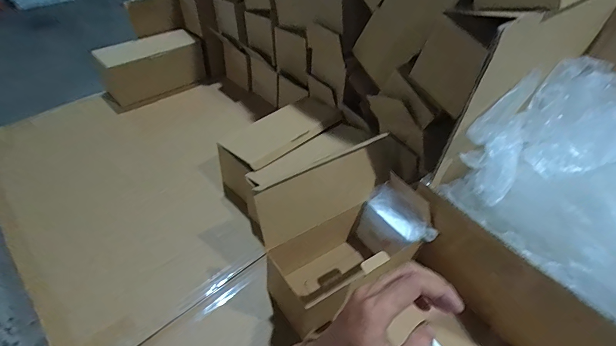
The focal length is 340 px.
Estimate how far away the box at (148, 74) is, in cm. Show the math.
Opposite edges: (102, 80), (202, 55)
Actual span ≈ 23.9 cm
Span in pixels = sqrt((202 - 102)^2 + (80 - 55)^2) = 103 px
Distance from the camera = focal length * actual span / span in pixels = 340 * 23.9 / 103 = 78.9 cm
